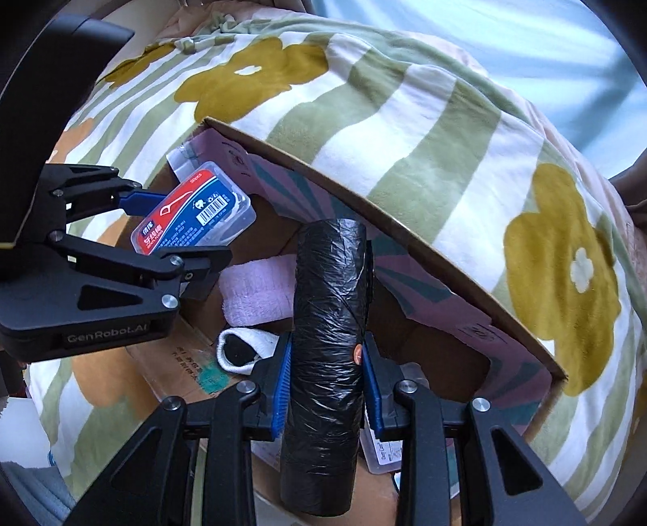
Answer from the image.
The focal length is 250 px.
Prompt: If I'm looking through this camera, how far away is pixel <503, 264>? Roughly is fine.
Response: 18 centimetres

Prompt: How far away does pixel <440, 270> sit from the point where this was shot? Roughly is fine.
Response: 11 centimetres

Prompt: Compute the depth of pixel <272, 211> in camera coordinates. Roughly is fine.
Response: 22 centimetres

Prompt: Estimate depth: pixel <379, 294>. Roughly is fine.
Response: 19 centimetres

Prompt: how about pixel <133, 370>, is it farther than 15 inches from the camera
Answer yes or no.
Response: No

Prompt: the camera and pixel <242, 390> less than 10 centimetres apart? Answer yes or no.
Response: Yes

